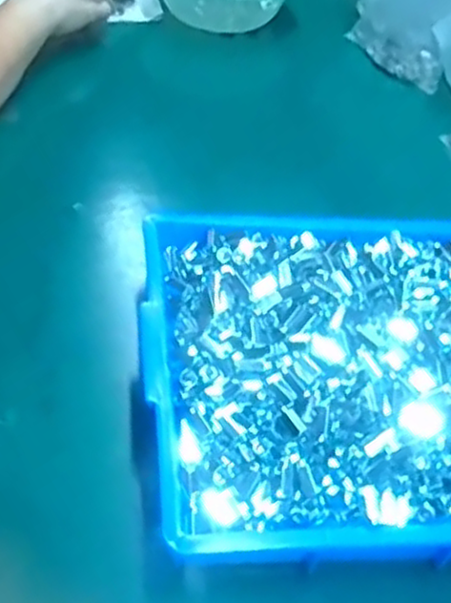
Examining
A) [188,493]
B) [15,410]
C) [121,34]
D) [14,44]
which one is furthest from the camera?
[121,34]

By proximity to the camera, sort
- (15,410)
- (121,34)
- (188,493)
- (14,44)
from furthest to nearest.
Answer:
(121,34) > (14,44) > (15,410) > (188,493)

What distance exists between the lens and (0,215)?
660 mm

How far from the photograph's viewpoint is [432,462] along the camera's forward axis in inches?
16.72

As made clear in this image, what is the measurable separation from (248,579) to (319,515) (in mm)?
62

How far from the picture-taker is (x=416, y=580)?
425 millimetres

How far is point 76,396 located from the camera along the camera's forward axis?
481 mm

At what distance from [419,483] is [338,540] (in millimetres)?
61

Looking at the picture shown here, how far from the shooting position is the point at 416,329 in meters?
0.469

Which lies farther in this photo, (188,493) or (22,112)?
(22,112)

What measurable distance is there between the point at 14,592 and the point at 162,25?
2.397 ft

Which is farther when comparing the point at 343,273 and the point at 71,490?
the point at 343,273

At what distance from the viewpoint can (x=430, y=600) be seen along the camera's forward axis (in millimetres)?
418

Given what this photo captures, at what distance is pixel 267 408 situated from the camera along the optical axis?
0.428m

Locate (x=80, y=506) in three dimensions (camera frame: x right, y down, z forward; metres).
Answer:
(-0.091, 0.129, 0.432)

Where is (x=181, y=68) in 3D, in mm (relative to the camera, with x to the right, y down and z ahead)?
(-56, -289, 895)

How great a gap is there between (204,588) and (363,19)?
2.487 feet

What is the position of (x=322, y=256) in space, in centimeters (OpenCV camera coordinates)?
(7.0, -3.2, 52.5)

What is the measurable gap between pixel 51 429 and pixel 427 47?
673 mm

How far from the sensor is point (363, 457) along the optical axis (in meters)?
0.417

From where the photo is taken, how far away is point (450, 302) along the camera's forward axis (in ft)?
1.610

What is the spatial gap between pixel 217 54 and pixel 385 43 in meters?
0.204

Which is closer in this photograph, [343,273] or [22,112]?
[343,273]
